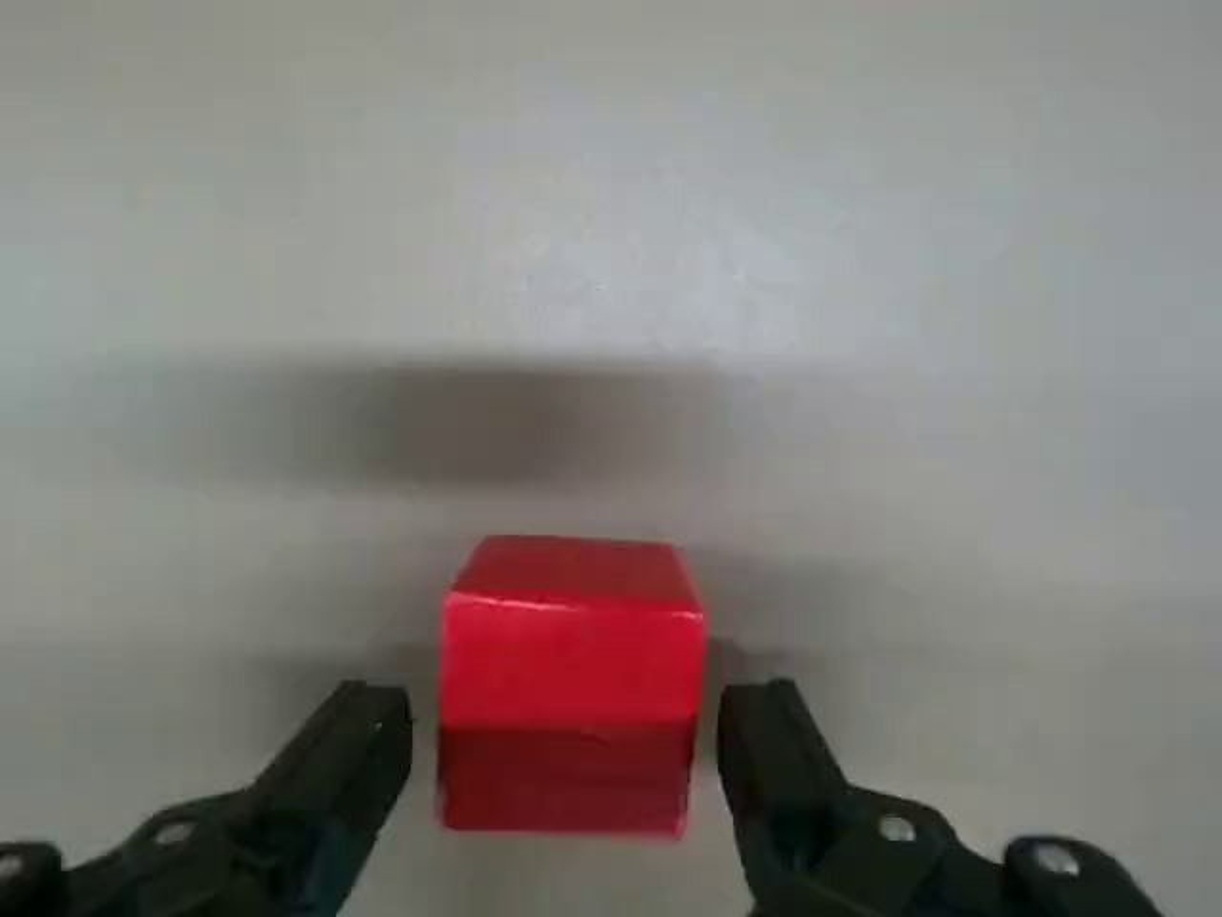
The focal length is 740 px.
1. Tell me the width of the red block in the real world. Measure in mm. Digits only.
47
2. So how far away from us is the red block in this picture (mm)? Digits only.
132
